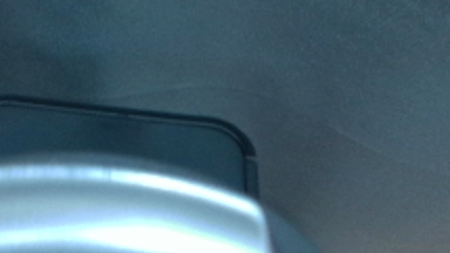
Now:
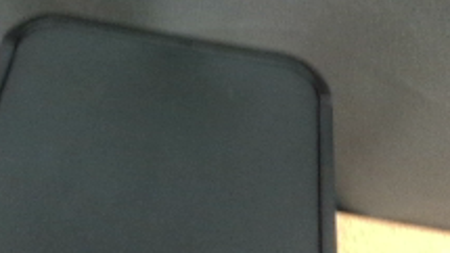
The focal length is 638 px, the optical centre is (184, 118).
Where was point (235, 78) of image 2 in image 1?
[169, 141]
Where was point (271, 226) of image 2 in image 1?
out of view
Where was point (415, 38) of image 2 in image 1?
[340, 89]
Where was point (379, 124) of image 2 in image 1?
[319, 168]
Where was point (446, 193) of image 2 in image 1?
[389, 228]
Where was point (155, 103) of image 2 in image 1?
hidden
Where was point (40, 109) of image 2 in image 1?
out of view
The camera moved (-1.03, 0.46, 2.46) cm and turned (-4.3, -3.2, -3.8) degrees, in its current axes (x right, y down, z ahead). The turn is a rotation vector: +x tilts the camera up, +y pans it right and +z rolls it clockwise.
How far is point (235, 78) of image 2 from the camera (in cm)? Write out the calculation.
In image 1: (169, 141)
Lens distortion: small
Without the rotation = (169, 141) rotated by (4.3, 3.2, 3.8) degrees = (205, 93)
Shift in x = 205 - 235 = -30 px
Pixels from centre = 205 - 184 = 21 px
Depth = (focal length · move right - pixels from centre · move ahead) / shift = (638 · (-1.03) - 21 · 2.46) / (-30) = (-657.14 - 51.66) / (-30) = -708.8 / (-30) = 23.6 cm
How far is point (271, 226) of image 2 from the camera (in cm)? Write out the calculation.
In image 1: out of view, so can't triangulate
Depth ≈ 20.2 cm
